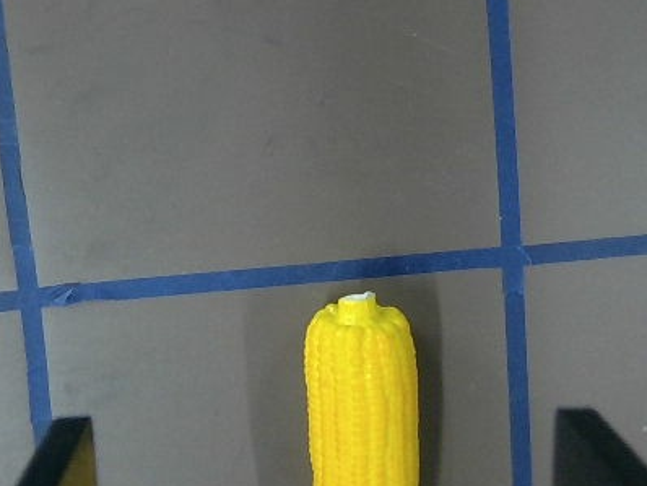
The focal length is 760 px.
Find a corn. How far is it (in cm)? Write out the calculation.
Position in the image: (360, 351)
Edges: (309, 420), (416, 418)
Size in pixels = √((416 − 309)² + (420 − 418)²) = 107 px
Physical size ≈ 4.8 cm
Distance = focal length × physical size ÷ size in pixels = 760 × 4.8 ÷ 107 = 34.1 cm
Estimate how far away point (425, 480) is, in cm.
38.1
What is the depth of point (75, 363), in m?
0.372
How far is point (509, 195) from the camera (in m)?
0.365
